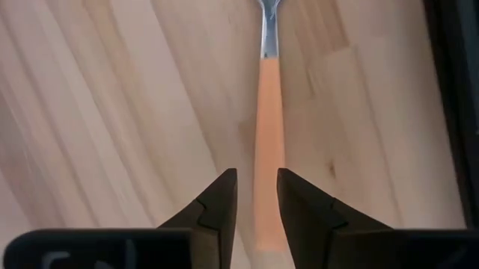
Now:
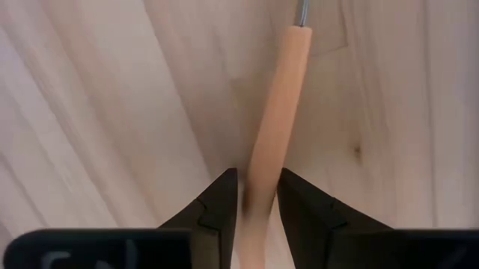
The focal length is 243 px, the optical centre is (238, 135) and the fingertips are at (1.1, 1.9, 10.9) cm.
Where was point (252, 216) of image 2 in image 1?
[257, 221]
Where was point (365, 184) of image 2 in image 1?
[341, 194]
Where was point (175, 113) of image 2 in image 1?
[197, 140]
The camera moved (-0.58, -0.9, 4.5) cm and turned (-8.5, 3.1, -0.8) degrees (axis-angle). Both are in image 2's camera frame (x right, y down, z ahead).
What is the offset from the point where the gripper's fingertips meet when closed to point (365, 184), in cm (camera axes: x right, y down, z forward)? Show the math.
In image 1: (341, 194)
Lens distortion: small
With the camera's turn undone = (341, 194) rotated by (8.5, -3.1, 0.8) degrees = (323, 157)
Parallax in x = 323 − 365 = -42 px
Pixels from centre = 323 − 238 = 85 px
Depth = (focal length × move right − pixels from centre × move ahead) / parallax = (243 × (-0.58) − 85 × 4.5) / (-42) = (-140.94 − 382.5) / (-42) = -523.44 / (-42) = 12.5 cm
Right of the camera = (x − centre x) × depth / focal length = (365 − 238) × 12.5 / 243 = 6.5 cm
Down from the camera = (y − centre y) × depth / focal length = (184 − 135) × 12.5 / 243 = 2.5 cm
From the fingertips = (right, down, depth) − fingertips = (6.5, 2.5, 12.5) − (1.1, 1.9, 10.9) = (5.4, 0.6, 1.6) cm
Between the fingers? no
